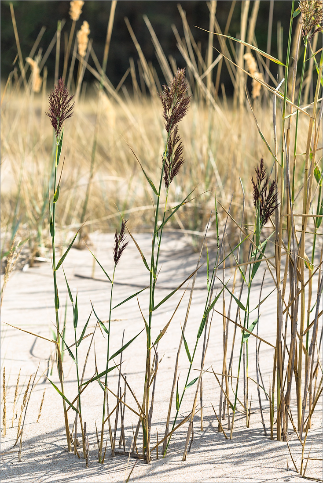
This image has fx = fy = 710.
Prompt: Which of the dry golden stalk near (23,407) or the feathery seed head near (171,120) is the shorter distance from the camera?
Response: feathery seed head

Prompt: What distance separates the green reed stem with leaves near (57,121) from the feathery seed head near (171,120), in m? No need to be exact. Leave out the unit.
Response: 0.3

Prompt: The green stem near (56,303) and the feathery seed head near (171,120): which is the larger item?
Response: green stem

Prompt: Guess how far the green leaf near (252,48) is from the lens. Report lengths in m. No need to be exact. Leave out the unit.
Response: 1.9

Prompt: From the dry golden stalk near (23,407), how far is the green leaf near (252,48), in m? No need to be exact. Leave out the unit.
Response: 1.2

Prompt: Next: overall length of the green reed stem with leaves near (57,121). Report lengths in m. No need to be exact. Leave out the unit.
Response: 0.9

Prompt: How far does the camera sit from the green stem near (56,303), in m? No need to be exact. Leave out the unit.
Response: 1.9

